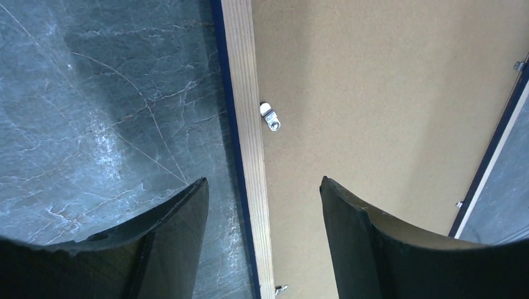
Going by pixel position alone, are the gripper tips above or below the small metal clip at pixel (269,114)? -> below
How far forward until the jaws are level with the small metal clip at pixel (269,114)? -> 4.5 centimetres
